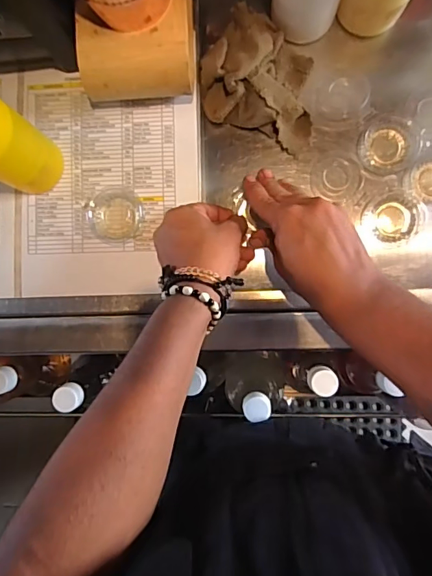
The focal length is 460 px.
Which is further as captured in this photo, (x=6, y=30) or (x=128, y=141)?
(x=128, y=141)

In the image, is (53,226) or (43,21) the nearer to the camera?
(43,21)

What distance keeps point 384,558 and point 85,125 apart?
0.46 meters

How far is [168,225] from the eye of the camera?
41.9 centimetres

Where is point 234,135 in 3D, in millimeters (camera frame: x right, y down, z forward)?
(21, -172, 510)

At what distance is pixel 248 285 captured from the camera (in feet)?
1.66

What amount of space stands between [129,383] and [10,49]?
1.291ft

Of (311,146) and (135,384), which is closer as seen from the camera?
(135,384)

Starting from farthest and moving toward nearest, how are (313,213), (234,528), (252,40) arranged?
1. (252,40)
2. (313,213)
3. (234,528)

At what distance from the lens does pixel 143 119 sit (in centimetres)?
48.7

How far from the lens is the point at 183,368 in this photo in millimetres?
357

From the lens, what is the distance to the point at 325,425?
0.55 m

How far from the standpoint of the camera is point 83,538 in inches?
11.04

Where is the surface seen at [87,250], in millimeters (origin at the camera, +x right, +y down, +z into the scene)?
(-137, -41, 484)

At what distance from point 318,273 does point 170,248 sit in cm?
13.0

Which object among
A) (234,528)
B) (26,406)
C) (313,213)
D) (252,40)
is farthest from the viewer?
(26,406)

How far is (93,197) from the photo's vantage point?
48.3 cm

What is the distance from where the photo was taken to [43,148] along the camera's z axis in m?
0.44

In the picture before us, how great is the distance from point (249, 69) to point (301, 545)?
0.42 metres

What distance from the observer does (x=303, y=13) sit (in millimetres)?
456

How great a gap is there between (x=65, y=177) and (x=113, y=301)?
14.6cm

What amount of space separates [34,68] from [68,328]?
29.6 centimetres

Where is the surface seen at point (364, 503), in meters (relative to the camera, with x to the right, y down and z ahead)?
(0.100, 0.144, 0.320)
